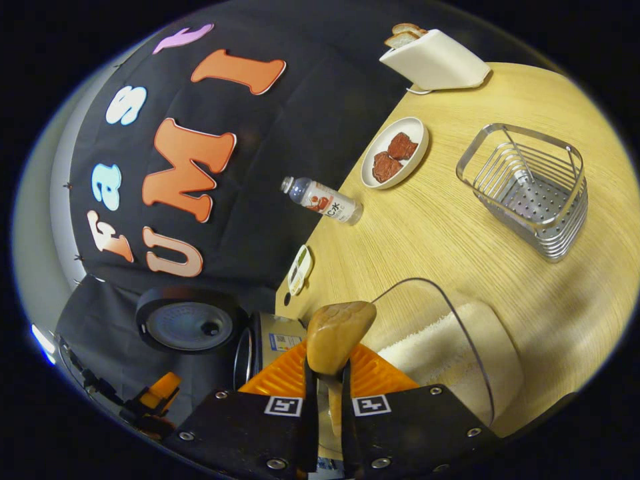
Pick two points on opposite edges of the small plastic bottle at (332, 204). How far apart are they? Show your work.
Real span: about 19.2 cm
Opposite edges: (282, 181), (360, 217)
Apparent span = sqrt((360 - 282)^2 + (217 - 181)^2) = 86 px
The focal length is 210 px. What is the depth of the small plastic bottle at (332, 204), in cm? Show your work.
Distance from the camera = focal length * real span / apparent span = 210 * 19.2 / 86 = 46.9 cm
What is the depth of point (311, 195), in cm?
43.0
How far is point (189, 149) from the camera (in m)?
0.536
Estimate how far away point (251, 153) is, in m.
0.597
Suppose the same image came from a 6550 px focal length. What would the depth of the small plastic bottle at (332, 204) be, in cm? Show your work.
Distance from the camera = focal length * real span / apparent span = 6550 * 19.2 / 86 = 1462.3 cm
